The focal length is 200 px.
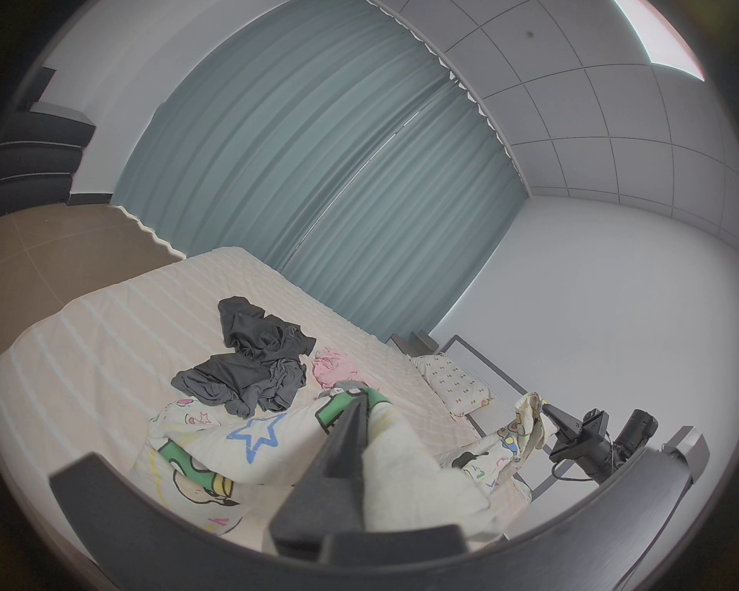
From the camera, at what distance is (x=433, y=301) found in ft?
6.736

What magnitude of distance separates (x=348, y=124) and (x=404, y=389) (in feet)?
6.141

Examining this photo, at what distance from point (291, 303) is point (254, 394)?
697 millimetres

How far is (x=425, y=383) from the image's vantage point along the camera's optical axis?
1375 mm

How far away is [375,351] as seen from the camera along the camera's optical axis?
4.269 feet

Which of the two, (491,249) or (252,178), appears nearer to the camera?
(252,178)

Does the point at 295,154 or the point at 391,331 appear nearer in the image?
the point at 295,154

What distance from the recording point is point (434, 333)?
2.124 metres

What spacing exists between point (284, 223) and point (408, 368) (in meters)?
1.441

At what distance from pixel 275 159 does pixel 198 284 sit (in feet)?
3.696

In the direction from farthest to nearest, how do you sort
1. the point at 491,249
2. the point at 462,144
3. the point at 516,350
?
the point at 491,249
the point at 462,144
the point at 516,350

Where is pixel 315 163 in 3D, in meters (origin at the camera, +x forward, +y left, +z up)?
(1.277, 0.387, 0.972)

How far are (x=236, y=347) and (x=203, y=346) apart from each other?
90 mm

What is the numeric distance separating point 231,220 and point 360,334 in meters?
1.279

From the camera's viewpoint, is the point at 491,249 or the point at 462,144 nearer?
the point at 462,144

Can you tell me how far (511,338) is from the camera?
141.3cm

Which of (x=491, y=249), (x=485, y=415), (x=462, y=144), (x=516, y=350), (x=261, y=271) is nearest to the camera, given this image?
(x=261, y=271)

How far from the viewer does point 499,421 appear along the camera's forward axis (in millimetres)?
1103

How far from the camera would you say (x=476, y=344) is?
165.0 cm

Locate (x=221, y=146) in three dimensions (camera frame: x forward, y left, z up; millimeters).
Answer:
(1020, 1055, 1073)

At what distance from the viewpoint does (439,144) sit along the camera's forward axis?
4.800ft

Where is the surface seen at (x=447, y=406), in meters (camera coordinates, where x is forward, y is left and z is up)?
(1.200, -0.543, -0.757)

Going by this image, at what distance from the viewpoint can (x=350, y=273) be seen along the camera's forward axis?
166.9 cm
